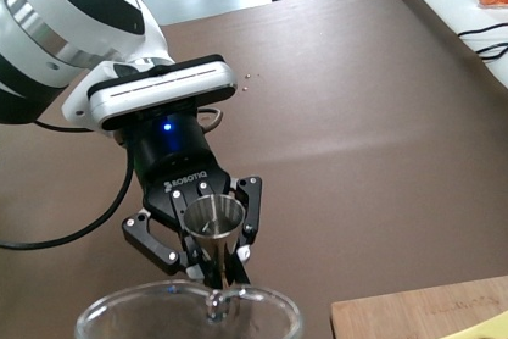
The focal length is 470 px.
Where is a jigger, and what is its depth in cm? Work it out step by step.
Location: (213, 218)
Edge pixels: (187, 231), (235, 243)
Apparent size = sqrt((235 - 187)^2 + (243 - 231)^2) = 49 px
Actual size ≈ 3.5 cm
Depth = focal length * actual size / apparent size = 470 * 3.5 / 49 = 33.6 cm
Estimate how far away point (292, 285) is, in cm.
51.8
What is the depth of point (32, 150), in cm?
90.0
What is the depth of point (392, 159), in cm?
65.9
